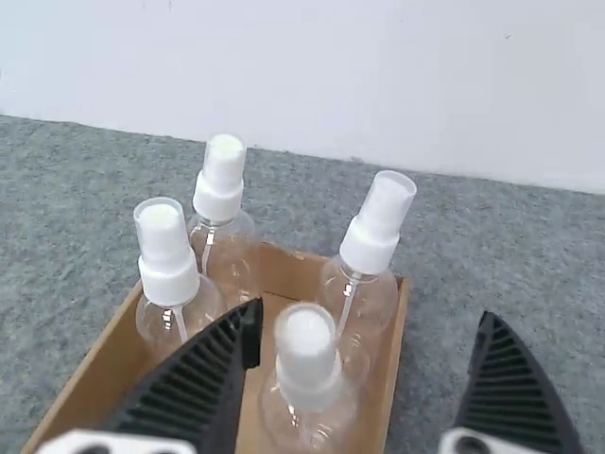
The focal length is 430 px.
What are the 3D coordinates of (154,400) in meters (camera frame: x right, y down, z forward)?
(-0.033, 0.037, 0.092)

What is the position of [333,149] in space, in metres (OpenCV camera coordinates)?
(0.027, -0.094, 0.512)

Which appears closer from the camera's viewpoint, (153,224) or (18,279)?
(153,224)

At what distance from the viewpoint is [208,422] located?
9.1 cm

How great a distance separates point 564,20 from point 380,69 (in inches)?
6.56

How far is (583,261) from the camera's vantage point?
430 mm

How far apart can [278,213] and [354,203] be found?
8.5cm

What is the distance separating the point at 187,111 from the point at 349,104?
0.191 metres

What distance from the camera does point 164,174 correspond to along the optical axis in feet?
1.575

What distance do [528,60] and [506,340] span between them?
401 millimetres

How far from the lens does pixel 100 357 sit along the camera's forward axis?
257 millimetres

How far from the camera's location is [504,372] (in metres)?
0.088

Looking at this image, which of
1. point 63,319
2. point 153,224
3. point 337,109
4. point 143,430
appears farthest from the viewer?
point 337,109

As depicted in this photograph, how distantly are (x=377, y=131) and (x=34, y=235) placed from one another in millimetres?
368

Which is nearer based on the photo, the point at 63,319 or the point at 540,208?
the point at 63,319

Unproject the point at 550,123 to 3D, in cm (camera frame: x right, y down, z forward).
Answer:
(25.4, -11.1, 45.3)

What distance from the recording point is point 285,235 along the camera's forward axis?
43.4 centimetres

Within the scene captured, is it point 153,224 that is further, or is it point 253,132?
point 253,132

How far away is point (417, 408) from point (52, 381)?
0.885 ft

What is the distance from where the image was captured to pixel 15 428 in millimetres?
281

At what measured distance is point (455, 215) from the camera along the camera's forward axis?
460mm

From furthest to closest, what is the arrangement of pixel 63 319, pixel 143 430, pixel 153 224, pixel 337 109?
pixel 337 109 > pixel 63 319 > pixel 153 224 > pixel 143 430

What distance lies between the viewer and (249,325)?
0.375ft
